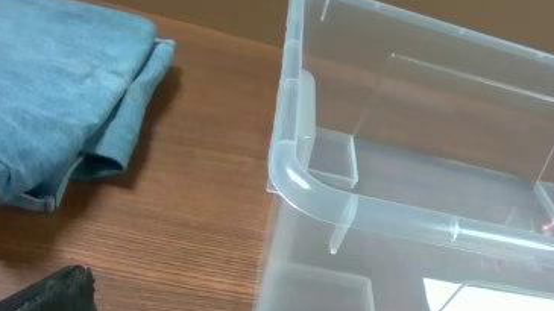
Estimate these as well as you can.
The container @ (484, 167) closer than 60 cm to the fingertips? Reply YES or NO.
YES
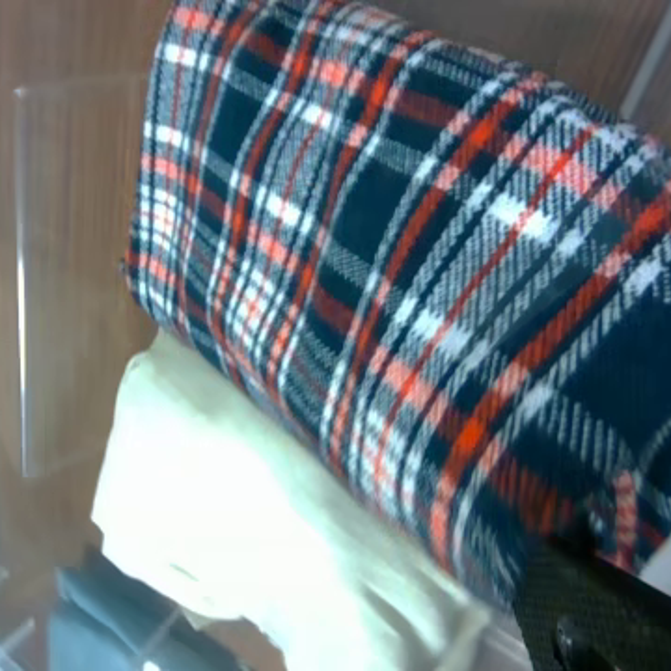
The white garment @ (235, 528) closer than 34 cm to the fingertips? Reply YES or NO.
YES
